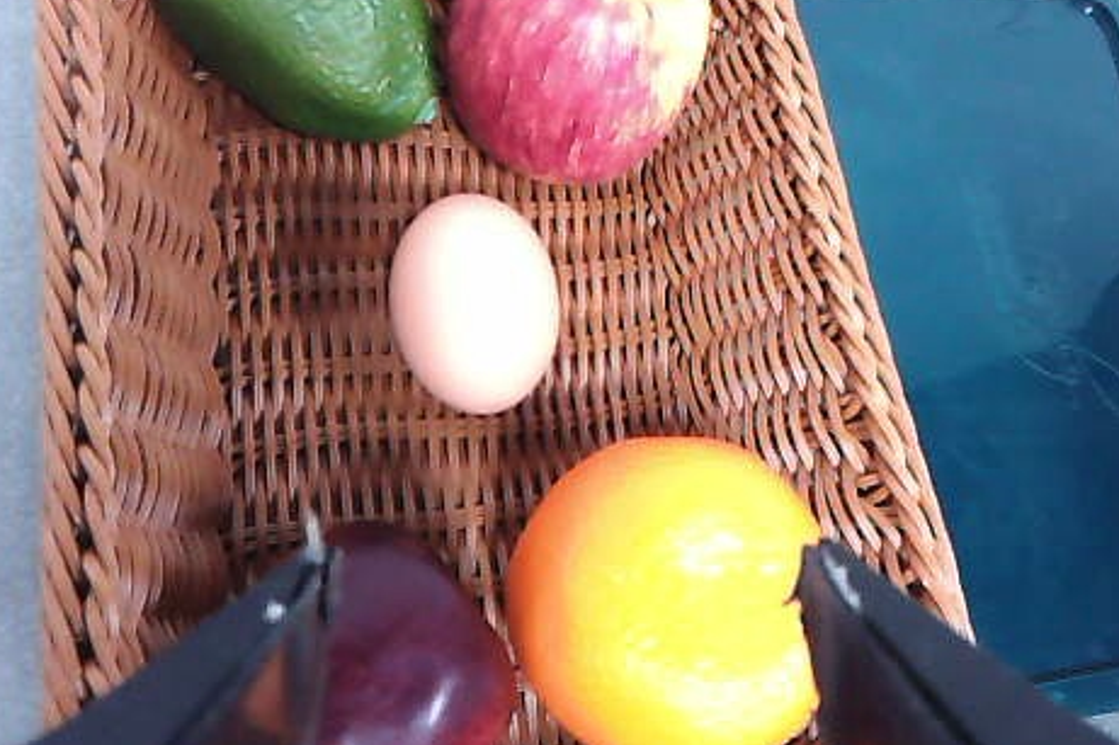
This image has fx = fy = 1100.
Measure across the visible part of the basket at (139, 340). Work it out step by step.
True size ~ 19.8 cm
Opposite edges: (45, 245), (834, 160)
Apparent size = sqrt((834 - 45)**2 + (245 - 160)**2) = 794 px
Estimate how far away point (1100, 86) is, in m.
0.431
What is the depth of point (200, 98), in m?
0.312
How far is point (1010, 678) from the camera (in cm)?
9.4
